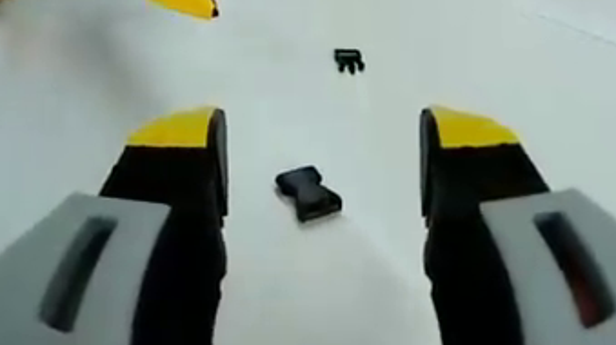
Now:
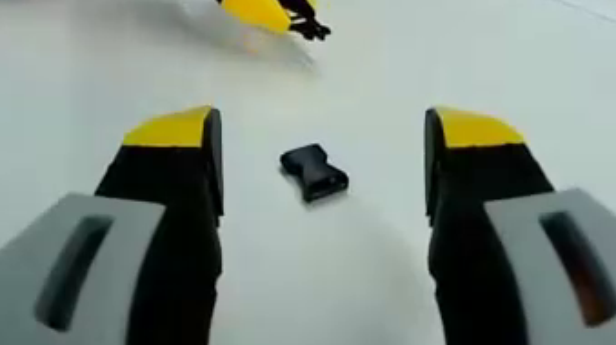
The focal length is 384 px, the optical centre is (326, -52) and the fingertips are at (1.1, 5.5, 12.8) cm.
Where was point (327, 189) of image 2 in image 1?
[322, 211]
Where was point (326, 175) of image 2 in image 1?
[320, 197]
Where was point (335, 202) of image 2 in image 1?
[329, 223]
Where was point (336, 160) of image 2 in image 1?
[328, 183]
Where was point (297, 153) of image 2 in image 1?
[292, 174]
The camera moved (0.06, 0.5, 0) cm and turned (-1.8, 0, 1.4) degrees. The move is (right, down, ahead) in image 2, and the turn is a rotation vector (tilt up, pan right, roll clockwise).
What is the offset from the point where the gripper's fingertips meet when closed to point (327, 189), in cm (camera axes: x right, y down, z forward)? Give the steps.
Match in image 1: (322, 211)
Lens distortion: too large to triangulate
Depth ≈ 14.3 cm
Right of the camera ≈ 0.1 cm
Down from the camera ≈ 10.5 cm
From the fingertips = (right, down, depth) − fingertips = (0.1, 10.5, 14.3) − (1.1, 5.5, 12.8) = (-1.0, 5.0, 1.5) cm
Between the fingers? no
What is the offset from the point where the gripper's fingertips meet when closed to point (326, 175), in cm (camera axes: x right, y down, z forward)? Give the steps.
Match in image 1: (320, 197)
Lens distortion: too large to triangulate
Depth ≈ 14.6 cm
Right of the camera ≈ 0.0 cm
Down from the camera ≈ 9.9 cm
From the fingertips = (right, down, depth) − fingertips = (0.0, 9.9, 14.6) − (1.1, 5.5, 12.8) = (-1.1, 4.4, 1.8) cm
Between the fingers? no
